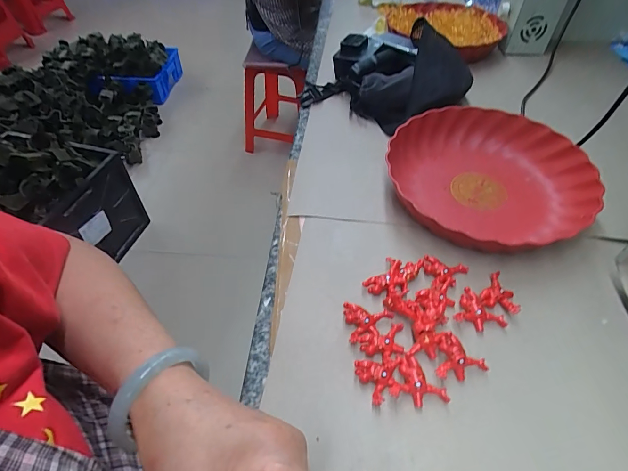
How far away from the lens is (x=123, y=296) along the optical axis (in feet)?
0.947

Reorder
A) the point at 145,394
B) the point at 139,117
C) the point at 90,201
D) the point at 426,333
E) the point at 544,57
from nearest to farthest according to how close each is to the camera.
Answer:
the point at 145,394, the point at 426,333, the point at 544,57, the point at 90,201, the point at 139,117

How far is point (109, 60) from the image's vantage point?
2.180m

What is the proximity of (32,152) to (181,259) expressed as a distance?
22.51 inches

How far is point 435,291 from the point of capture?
0.373 m

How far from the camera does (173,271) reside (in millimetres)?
1451

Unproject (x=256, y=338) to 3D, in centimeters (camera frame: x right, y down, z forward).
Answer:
(-5.6, 10.1, 36.2)

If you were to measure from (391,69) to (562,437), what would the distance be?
600 mm

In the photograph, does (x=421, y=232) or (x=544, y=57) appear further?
(x=544, y=57)

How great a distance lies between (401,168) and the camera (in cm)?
49.3

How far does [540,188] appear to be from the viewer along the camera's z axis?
488 millimetres

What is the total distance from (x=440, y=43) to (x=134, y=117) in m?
1.904

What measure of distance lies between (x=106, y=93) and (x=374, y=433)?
2393mm

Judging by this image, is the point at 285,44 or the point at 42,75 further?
the point at 42,75

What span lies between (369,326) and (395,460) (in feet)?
0.365

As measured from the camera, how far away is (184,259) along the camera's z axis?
1.429m

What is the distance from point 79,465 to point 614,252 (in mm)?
538

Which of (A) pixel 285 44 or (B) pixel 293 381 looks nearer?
(B) pixel 293 381

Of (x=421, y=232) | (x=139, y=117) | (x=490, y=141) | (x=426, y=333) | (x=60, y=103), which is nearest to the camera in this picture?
(x=426, y=333)

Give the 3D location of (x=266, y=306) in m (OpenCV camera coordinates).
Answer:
(-0.050, 0.074, 0.387)

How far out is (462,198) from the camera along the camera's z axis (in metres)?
0.482

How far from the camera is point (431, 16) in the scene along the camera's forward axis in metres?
0.897

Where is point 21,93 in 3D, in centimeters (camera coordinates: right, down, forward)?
(-143.3, -69.7, 181.7)
